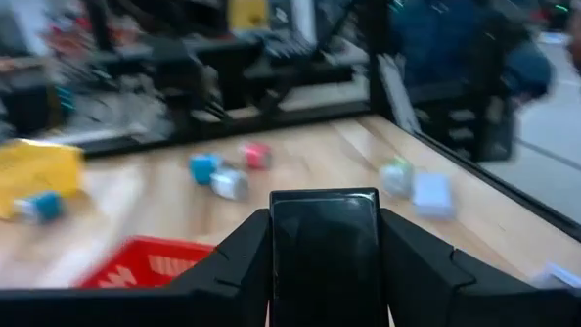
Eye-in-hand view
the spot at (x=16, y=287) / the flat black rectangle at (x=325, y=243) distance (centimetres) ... 32.3
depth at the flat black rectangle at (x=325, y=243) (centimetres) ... 9.2
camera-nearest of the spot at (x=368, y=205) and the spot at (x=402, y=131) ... spot at (x=368, y=205)
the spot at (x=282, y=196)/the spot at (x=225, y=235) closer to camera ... spot at (x=282, y=196)
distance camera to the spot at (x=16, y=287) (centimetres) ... 27.9
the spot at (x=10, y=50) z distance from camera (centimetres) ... 440.3
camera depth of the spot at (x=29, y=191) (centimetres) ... 38.9
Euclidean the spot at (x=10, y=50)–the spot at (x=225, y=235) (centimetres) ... 579.7
